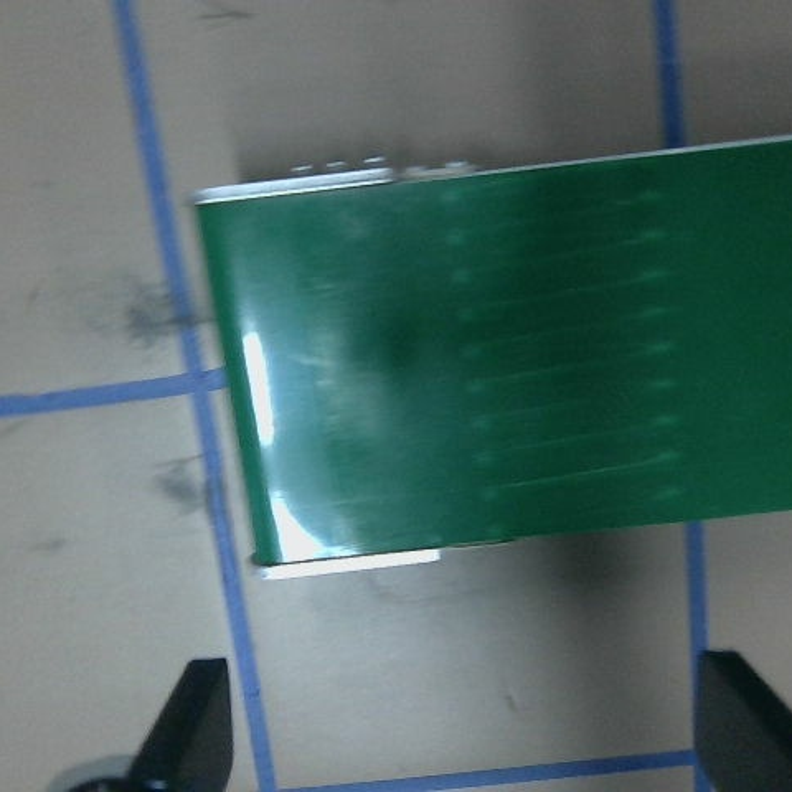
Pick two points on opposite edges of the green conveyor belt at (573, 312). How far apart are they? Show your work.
True size ≈ 14.8 cm
Opposite edges: (558, 166), (597, 528)
Size in pixels = √((597 − 558)² + (528 − 166)²) = 364 px
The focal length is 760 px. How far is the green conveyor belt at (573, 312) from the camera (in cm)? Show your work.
Depth = focal length × true size / size in pixels = 760 × 14.8 / 364 = 30.9 cm
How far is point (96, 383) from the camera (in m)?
0.375
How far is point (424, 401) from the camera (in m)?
0.311
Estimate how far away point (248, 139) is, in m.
0.353
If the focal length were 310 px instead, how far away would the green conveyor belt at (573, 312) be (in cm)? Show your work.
Depth = focal length × true size / size in pixels = 310 × 14.8 / 364 = 12.6 cm
